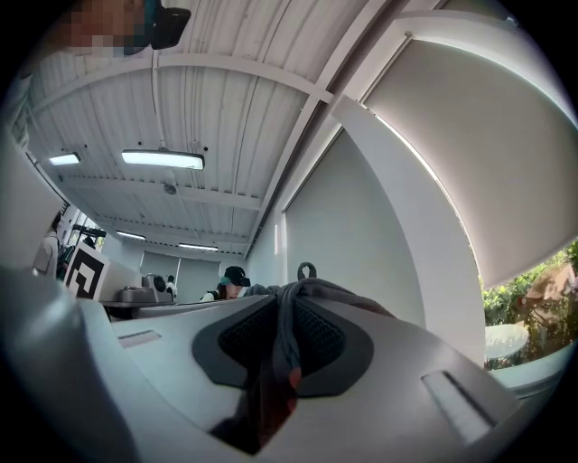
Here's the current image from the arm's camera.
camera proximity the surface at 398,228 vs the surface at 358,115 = the surface at 398,228
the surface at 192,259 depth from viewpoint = 4.22 m
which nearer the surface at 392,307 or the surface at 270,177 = the surface at 392,307
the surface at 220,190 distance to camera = 2.26 m
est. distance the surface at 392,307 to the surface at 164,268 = 5.86 m
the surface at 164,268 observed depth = 3.73 m
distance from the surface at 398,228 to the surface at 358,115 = 0.79 m
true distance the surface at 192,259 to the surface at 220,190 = 3.42 m
